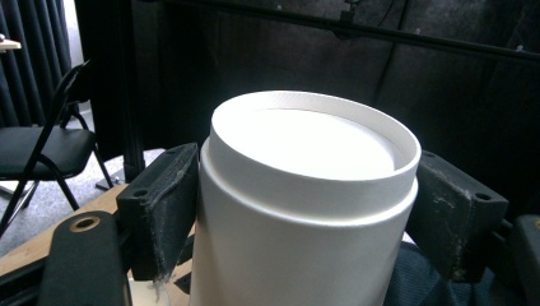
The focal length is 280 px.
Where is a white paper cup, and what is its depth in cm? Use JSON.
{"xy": [285, 137], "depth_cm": 8.8}
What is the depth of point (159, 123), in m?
1.571
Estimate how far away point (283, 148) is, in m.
0.081
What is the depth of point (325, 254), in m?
0.067
